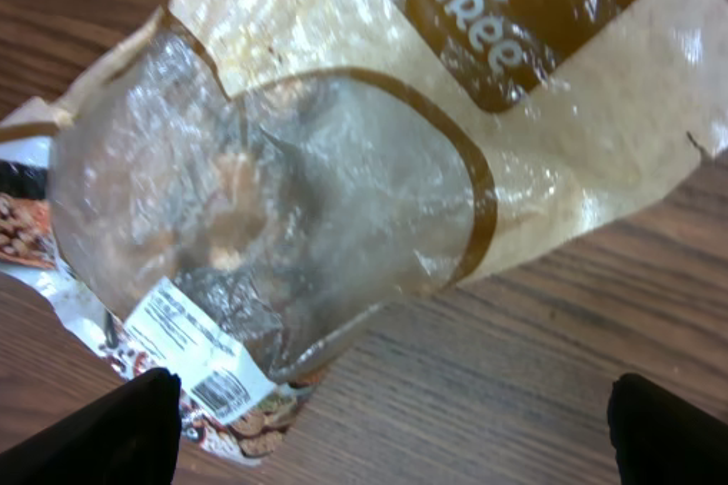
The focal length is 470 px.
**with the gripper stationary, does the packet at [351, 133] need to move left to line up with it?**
no

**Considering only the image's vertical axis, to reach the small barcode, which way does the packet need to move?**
down

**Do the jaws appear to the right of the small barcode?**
yes

